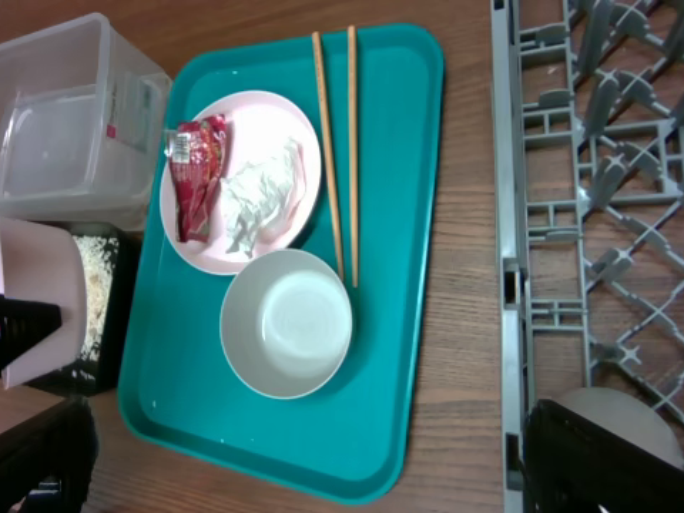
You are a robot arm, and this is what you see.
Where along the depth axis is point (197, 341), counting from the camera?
455 millimetres
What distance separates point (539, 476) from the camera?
93 millimetres
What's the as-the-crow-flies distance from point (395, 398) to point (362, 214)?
158 millimetres
